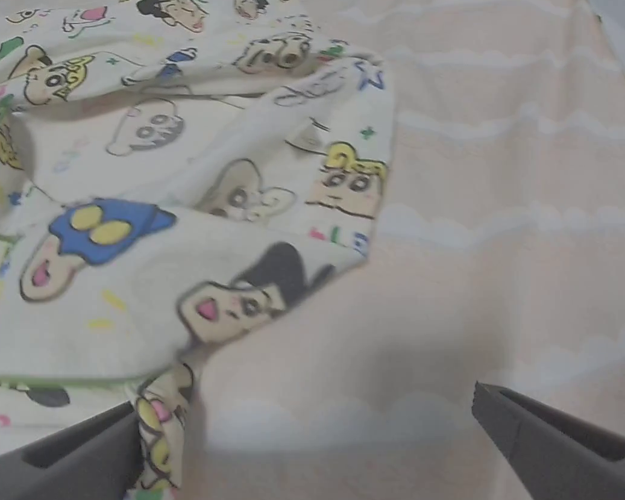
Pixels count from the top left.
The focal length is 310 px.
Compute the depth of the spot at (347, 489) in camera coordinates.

7.9 cm.

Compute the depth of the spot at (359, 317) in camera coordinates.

10.8 cm.

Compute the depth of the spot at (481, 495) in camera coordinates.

8.0 cm.

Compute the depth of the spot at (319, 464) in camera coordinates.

8.2 cm.

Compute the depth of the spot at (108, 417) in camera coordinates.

6.4 cm.

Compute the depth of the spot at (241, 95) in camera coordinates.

16.5 cm.

